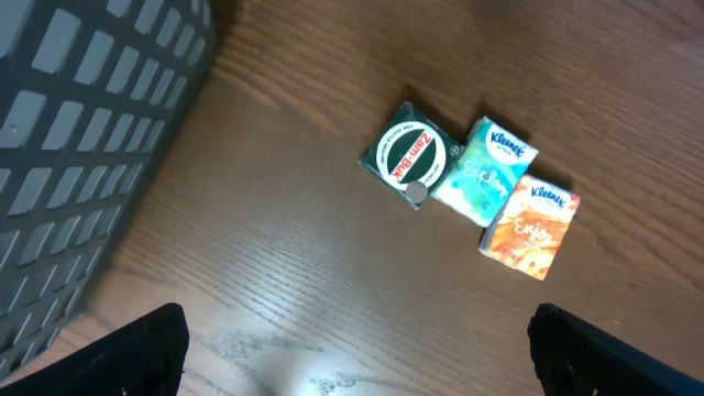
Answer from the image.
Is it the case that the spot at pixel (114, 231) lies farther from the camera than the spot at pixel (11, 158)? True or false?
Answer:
True
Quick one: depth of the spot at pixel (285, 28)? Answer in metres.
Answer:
0.305 meters
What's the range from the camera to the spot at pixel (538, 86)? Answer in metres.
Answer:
0.304 meters
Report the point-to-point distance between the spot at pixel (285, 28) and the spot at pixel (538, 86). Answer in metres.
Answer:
0.223 meters
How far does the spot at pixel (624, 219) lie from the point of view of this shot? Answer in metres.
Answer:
0.310 meters
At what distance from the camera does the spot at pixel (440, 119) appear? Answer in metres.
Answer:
0.307 meters
